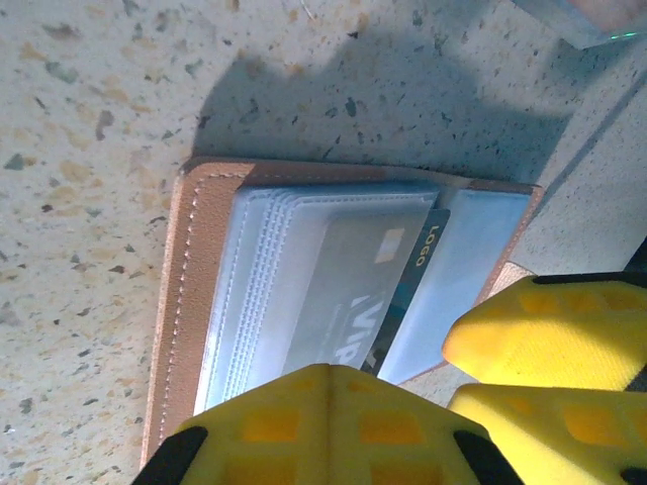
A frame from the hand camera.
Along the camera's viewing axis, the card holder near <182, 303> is 87 millimetres out.
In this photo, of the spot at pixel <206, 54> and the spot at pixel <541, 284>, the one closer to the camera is the spot at pixel <206, 54>.
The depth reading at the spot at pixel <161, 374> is 95 millimetres.
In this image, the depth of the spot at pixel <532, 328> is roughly 117 millimetres.
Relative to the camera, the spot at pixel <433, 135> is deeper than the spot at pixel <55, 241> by 52 millimetres.
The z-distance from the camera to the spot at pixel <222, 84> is 73 millimetres.
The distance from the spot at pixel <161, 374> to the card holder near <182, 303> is 22 millimetres.
